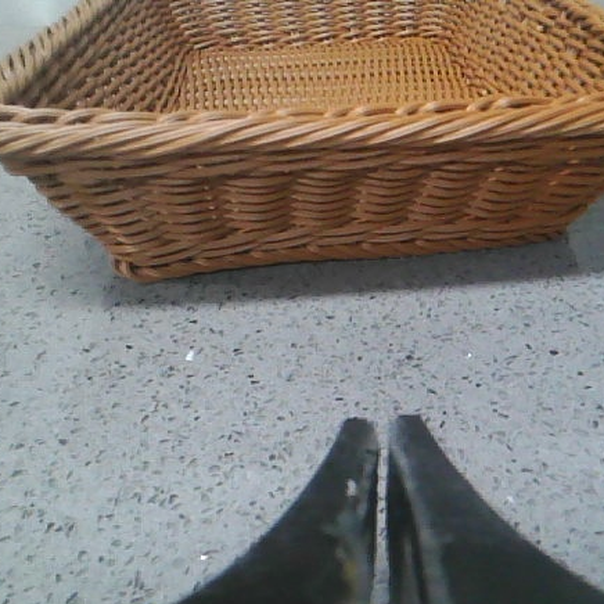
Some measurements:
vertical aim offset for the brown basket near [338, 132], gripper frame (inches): 2 up
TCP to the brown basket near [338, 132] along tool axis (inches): 4
